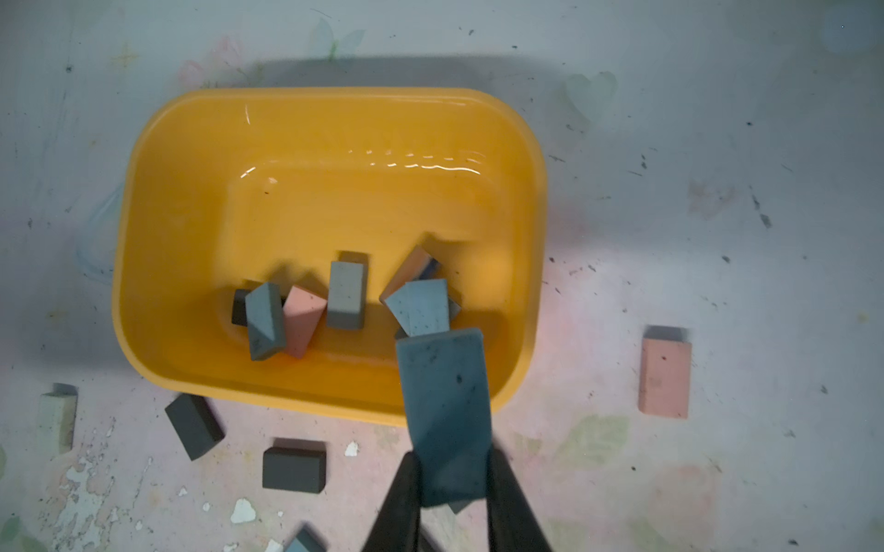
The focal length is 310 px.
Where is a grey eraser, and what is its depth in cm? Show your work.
Pixel: (345, 317)
Edges: (344, 328), (349, 262)
Size in the image = sqrt((349 - 344)^2 + (328 - 262)^2) = 66 px
Physical size: about 4.4 cm
Depth = focal length * physical size / size in the image = 310 * 4.4 / 66 = 20.7 cm
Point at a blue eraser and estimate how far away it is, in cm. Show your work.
Pixel: (443, 374)
Edges: (437, 333), (462, 500)
Size in the image = sqrt((462 - 437)^2 + (500 - 333)^2) = 169 px
Physical size: about 4.5 cm
Depth = focal length * physical size / size in the image = 310 * 4.5 / 169 = 8.3 cm
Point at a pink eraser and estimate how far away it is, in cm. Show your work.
Pixel: (305, 305)
Edges: (285, 347), (310, 293)
Size in the image = sqrt((310 - 285)^2 + (347 - 293)^2) = 60 px
Physical size: about 4.0 cm
Depth = focal length * physical size / size in the image = 310 * 4.0 / 60 = 20.7 cm
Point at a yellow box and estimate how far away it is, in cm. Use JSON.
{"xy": [271, 179], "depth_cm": 24.2}
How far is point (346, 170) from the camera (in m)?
0.235
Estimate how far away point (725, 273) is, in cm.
20.0
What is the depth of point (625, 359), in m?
0.206
